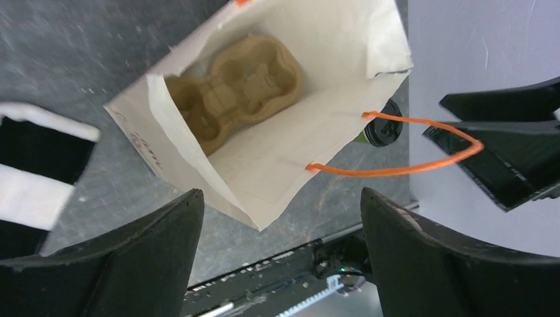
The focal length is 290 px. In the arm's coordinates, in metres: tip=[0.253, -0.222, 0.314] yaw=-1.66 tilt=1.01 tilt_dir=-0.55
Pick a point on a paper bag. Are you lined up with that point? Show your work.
Paper bag: at (343, 37)
Spot straight below the gripper: (159, 170)
Gap right in the image ≈ 0.139 m
Gap up in the image ≈ 0.141 m
Image right, in the arm's axes = (cos(yaw), sin(yaw)) = (cos(-1.66), sin(-1.66)) = (-0.089, -0.996)
Image up, in the arm's axes = (-sin(yaw), cos(yaw)) = (0.996, -0.089)
Move = gap right × image right + gap up × image up = 0.139 × (-0.089, -0.996) + 0.141 × (0.996, -0.089) = (0.128, -0.151) m
Goal = tip + move = (0.253, -0.222) + (0.128, -0.151) = (0.381, -0.373) m
Distance to move = √(0.128² + (-0.151)²) = 0.198 m
Lined up (within 0.02 m)? 0.198 ≥ 0.02, so no
